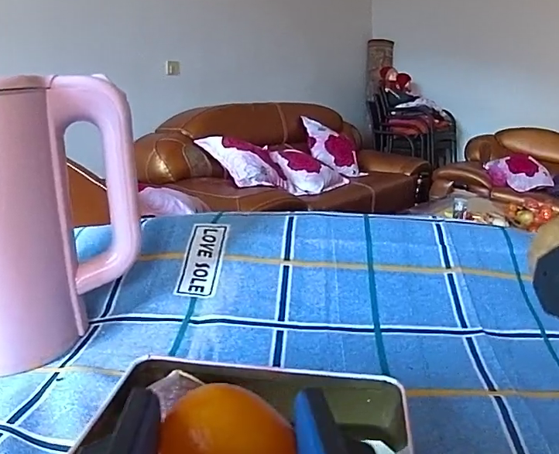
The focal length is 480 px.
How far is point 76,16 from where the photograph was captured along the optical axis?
2144 millimetres

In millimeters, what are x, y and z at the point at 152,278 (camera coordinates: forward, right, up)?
(417, -115, -46)

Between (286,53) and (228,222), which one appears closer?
(228,222)

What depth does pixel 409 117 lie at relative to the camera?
385.2cm

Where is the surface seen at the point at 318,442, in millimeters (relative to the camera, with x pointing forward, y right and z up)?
(92, 9, -45)

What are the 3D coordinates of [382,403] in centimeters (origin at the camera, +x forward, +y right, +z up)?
(23.6, 5.6, -9.2)

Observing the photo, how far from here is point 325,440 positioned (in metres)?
0.093

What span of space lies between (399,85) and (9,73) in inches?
124.85

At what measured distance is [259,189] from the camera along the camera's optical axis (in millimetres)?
2232

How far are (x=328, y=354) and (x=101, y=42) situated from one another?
244.7cm

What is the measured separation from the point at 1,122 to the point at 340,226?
32.6 cm

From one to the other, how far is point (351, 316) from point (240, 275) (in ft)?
0.347

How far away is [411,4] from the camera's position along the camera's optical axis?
414.6cm

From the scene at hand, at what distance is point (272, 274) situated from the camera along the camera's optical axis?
0.419 m

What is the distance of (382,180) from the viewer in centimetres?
311.8

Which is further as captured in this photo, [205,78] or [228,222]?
[205,78]

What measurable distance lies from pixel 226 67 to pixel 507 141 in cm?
228.0

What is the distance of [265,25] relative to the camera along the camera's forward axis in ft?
10.709

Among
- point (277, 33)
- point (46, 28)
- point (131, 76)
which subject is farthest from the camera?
point (277, 33)

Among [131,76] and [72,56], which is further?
[131,76]

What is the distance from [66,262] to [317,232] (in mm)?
240

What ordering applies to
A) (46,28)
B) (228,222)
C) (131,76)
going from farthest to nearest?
(131,76)
(46,28)
(228,222)

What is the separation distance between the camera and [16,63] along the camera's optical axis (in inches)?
76.33
